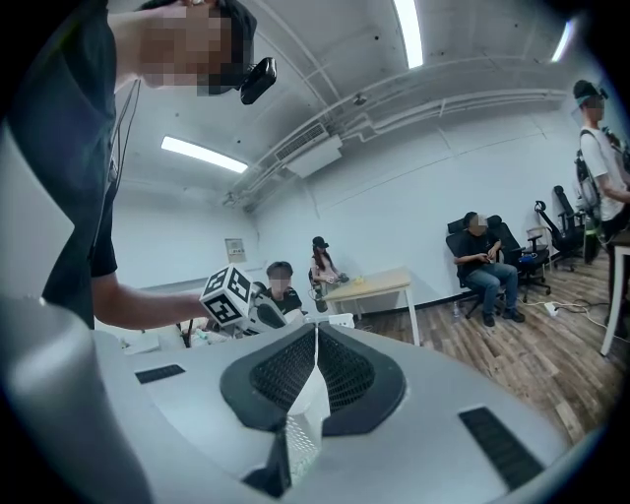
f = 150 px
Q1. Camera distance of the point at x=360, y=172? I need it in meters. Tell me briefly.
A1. I'd say 2.39 m.

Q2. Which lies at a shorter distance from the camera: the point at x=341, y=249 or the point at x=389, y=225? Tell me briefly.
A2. Going with the point at x=389, y=225.

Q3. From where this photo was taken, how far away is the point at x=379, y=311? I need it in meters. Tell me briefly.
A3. That's 2.32 m.

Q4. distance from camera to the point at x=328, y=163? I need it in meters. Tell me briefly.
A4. Roughly 2.47 m from the viewpoint.

